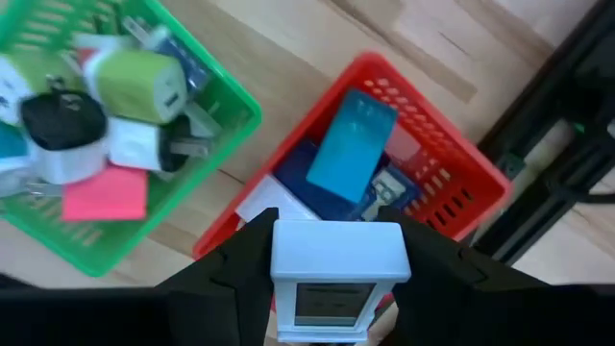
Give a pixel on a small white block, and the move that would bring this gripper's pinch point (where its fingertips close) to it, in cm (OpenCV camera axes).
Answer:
(335,252), offset (-0.3, 0.4, -2.3)

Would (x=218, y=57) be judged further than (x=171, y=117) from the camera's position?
Yes

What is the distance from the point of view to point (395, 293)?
0.09m

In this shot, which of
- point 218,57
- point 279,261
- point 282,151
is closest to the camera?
point 279,261

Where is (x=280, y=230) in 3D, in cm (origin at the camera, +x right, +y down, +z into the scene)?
(-0.8, 1.7, 9.0)

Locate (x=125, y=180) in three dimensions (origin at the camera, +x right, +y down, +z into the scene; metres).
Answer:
(-0.106, 0.005, 0.183)

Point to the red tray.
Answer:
[452,153]

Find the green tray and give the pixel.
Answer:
(235, 101)

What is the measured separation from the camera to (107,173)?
0.18 m

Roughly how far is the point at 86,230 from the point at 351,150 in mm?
180

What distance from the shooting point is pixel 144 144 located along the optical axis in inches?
6.62

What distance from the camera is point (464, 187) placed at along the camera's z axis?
0.20 meters

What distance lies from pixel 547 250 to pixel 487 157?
109 mm

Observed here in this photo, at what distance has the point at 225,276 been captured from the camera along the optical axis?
0.205ft

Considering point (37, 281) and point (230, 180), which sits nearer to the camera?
point (230, 180)

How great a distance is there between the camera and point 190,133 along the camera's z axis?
187mm

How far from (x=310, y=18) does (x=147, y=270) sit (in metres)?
0.23

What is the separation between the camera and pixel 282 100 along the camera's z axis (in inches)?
8.29

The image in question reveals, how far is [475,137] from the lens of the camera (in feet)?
0.72

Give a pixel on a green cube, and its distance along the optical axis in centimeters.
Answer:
(144, 86), 16.3 centimeters

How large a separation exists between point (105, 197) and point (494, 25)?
10.13 inches

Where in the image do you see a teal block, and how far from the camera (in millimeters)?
(351, 144), 182 millimeters
